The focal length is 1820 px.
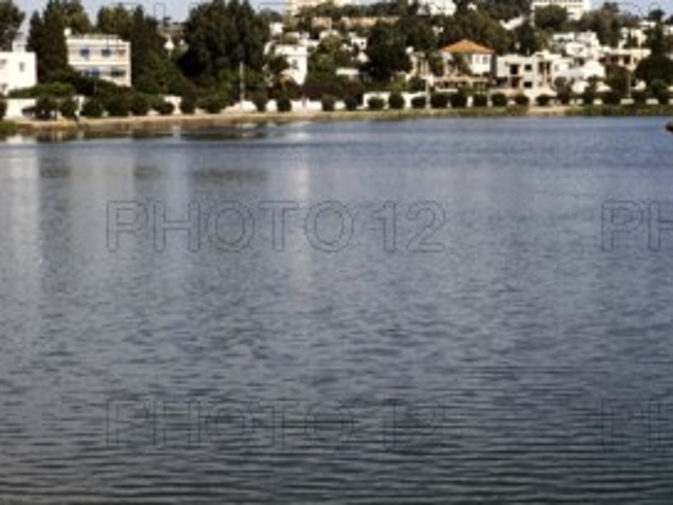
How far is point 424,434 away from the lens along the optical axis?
26.3 m

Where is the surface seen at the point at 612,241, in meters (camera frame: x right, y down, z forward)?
(8.87, -0.36, 58.62)

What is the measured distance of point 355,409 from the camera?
1117 inches

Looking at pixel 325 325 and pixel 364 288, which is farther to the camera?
pixel 364 288

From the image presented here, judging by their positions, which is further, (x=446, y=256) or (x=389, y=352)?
(x=446, y=256)

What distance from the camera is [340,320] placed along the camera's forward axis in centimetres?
3907

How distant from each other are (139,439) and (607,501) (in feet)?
24.2

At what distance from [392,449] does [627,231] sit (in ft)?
126

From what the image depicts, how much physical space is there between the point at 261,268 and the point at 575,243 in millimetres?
12241

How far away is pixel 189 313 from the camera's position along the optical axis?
40.6 m

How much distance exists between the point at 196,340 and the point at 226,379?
496 centimetres

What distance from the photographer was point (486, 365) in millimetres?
32476

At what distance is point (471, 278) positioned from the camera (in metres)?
47.3

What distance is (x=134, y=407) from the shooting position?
94.9ft

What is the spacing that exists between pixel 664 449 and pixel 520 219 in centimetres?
4430

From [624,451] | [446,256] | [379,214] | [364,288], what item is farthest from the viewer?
[379,214]

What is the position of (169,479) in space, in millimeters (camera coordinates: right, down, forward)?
(-2182, 2958, 23782)

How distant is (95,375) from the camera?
105 ft

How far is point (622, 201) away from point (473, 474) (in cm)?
5535

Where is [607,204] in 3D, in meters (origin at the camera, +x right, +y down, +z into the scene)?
(11.34, -2.02, 76.30)

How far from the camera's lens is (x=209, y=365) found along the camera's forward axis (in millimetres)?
33134

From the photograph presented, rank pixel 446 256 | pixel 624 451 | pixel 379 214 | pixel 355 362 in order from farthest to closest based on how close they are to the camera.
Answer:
1. pixel 379 214
2. pixel 446 256
3. pixel 355 362
4. pixel 624 451

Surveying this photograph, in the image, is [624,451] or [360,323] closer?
[624,451]
